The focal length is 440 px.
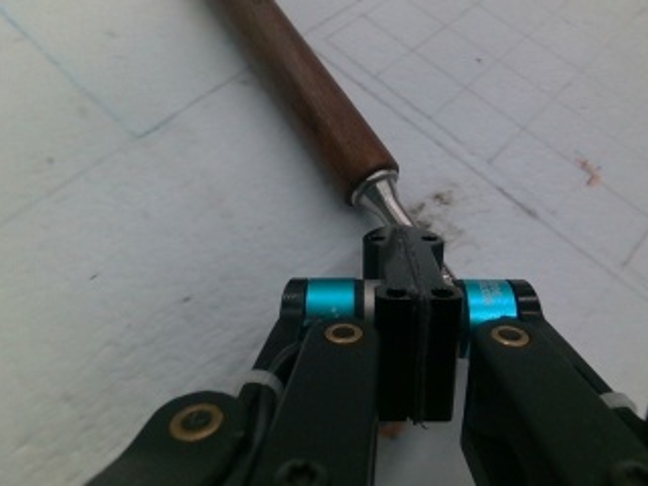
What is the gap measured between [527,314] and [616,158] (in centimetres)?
8.8

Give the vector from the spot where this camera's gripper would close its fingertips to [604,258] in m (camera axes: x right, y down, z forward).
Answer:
(0.060, -0.003, 0.004)

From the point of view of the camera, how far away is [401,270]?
8.2 cm

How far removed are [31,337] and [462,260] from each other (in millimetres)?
105

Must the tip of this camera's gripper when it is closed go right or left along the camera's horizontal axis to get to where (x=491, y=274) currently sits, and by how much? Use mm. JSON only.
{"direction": "right", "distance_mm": 26}

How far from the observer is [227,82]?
0.141m

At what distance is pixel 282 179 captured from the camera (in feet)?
0.411

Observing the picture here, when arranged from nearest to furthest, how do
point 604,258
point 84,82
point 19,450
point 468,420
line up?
point 468,420, point 19,450, point 604,258, point 84,82

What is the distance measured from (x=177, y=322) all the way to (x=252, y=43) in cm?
8.9

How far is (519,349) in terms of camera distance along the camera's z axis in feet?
0.211

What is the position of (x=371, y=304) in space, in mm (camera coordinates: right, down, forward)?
(9, 11, 80)

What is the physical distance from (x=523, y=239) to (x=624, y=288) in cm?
3.0

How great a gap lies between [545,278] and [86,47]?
0.157 metres

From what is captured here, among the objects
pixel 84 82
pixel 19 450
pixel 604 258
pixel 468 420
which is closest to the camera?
pixel 468 420

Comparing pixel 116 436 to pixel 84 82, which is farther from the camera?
pixel 84 82

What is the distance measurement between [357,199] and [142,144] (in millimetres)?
67

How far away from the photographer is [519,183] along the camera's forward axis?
12.7 cm

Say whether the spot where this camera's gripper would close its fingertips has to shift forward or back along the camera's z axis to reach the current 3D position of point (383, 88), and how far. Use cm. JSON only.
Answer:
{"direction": "forward", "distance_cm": 3.0}

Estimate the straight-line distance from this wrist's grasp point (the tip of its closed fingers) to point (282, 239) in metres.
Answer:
0.030

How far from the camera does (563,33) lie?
0.158 m

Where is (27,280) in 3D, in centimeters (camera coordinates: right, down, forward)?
(-7.1, 0.9, 11.0)

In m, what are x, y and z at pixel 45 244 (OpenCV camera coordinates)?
(-0.069, 0.000, 0.115)

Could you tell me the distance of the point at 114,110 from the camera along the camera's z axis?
0.134 m

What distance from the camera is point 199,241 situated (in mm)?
116

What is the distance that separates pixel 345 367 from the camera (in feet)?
0.204

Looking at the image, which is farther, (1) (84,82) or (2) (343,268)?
(1) (84,82)

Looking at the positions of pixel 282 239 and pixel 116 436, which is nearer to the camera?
pixel 116 436
